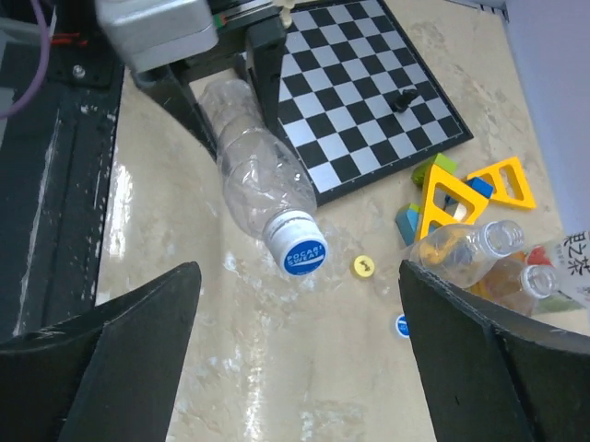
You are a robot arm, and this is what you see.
<question>If two balls were rolled at equal speed straight from the camera, one to the yellow cap at pixel x=363, y=266 and one to the bottle at pixel x=269, y=195, which object would be hit later, the yellow cap at pixel x=363, y=266 or the bottle at pixel x=269, y=195?</question>
<answer>the yellow cap</answer>
<question>Which is horizontally closer to the image's right edge, the bottle at pixel x=269, y=195 or the yellow cap at pixel x=363, y=266?</question>
<answer>the yellow cap</answer>
<question>If the yellow cap at pixel x=363, y=266 were nudged slightly leftward in the image, would it get farther sideways from the bottle at pixel x=269, y=195?</question>
<answer>no</answer>
<question>Is `depth(the white cap at pixel x=296, y=243) - depth(the yellow cap at pixel x=363, y=266)` positive or negative?</question>
<answer>negative</answer>
